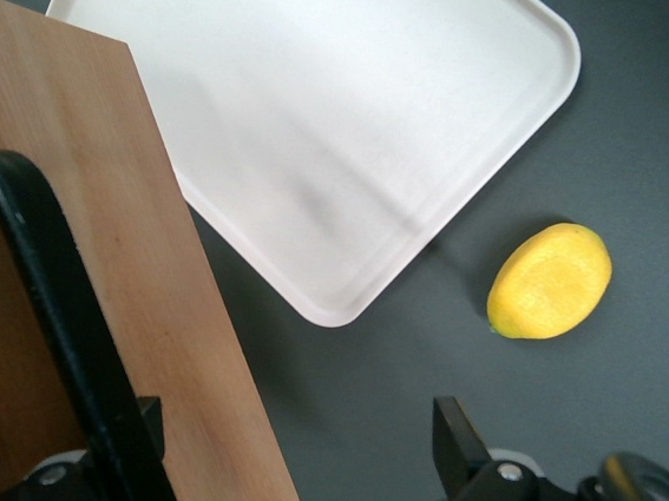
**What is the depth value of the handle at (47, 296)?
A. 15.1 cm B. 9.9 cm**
B

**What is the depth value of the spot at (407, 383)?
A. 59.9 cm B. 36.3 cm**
B

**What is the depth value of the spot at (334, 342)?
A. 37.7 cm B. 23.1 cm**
A

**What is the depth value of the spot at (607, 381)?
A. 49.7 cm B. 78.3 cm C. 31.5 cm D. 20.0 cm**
C

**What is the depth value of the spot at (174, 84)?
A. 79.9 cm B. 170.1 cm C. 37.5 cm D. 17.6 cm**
C

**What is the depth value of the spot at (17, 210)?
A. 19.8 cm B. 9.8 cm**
B

